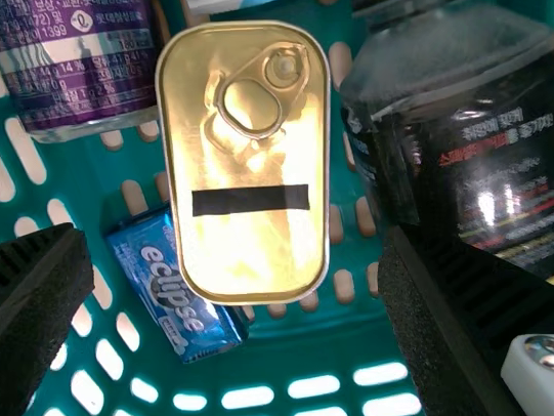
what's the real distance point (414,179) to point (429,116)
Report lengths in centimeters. The real-world distance between point (414,179) and point (429,116) is approximately 2.1 centimeters.
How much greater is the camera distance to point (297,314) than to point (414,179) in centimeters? Compared with point (414,179), point (297,314) is farther from the lens by 9.1 centimeters.
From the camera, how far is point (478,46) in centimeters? The distance from the camera to point (478,46) comes out to 12.4 centimeters.
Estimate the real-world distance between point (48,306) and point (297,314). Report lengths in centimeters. Straight-line distance, point (48,306) to point (297,314): 15.1 centimeters.
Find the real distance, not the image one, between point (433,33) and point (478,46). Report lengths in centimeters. The distance from point (433,33) to point (478,46) is 1.4 centimeters.
